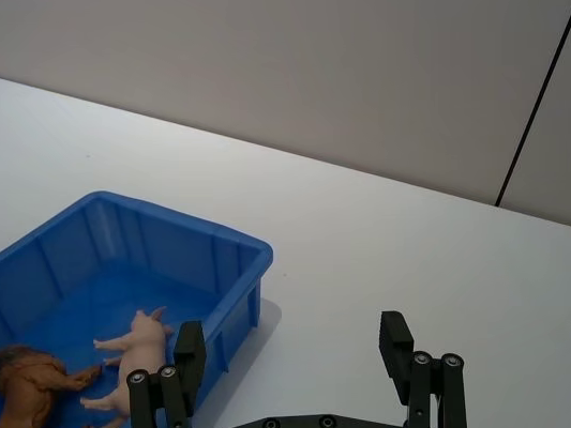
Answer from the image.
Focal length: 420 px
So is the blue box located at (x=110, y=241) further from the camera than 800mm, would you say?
no
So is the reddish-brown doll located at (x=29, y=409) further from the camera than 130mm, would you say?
yes
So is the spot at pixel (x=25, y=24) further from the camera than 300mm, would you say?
yes
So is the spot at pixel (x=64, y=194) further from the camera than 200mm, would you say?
yes
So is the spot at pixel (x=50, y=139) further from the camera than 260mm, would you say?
yes
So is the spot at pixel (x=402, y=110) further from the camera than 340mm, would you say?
yes
